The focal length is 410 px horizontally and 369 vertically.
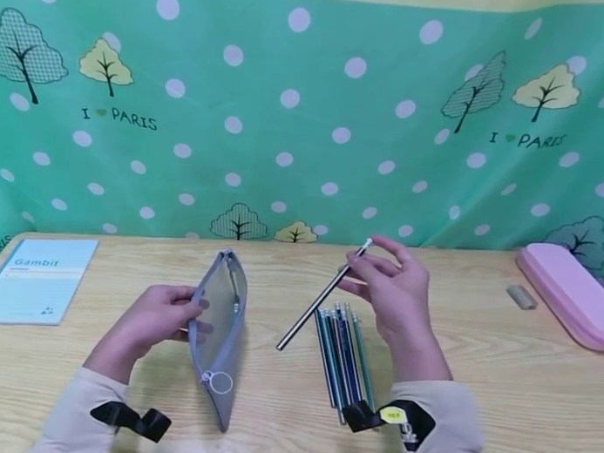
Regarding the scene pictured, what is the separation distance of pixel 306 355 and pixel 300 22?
0.467 metres

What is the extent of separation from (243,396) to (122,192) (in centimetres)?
41.6

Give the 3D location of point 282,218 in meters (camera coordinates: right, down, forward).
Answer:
(-0.036, -0.015, 0.716)

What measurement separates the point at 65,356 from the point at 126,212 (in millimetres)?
295

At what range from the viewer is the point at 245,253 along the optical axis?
72.2 cm

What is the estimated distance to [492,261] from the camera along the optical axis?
795 mm

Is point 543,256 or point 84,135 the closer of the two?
point 84,135

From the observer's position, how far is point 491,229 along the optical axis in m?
0.791

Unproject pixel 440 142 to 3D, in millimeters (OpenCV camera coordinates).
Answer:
(202, -138, 663)

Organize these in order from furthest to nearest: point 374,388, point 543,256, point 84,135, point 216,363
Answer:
1. point 543,256
2. point 84,135
3. point 374,388
4. point 216,363

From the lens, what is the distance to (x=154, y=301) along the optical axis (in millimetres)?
412

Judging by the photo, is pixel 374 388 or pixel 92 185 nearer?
pixel 374 388

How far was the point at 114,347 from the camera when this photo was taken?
0.358 metres

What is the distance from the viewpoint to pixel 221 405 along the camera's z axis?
42.5cm

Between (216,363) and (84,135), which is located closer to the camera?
(216,363)

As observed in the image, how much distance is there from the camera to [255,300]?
0.628 metres

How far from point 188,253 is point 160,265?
0.059m

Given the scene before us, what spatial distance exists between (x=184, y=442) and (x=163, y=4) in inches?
22.21

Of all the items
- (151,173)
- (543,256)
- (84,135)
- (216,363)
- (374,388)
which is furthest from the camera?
(543,256)

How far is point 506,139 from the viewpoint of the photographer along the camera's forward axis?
68.0 cm

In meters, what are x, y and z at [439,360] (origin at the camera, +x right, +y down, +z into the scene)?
(0.124, 0.137, 0.393)

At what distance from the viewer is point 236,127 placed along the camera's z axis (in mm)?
591

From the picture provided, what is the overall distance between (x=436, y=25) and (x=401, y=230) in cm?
36.5
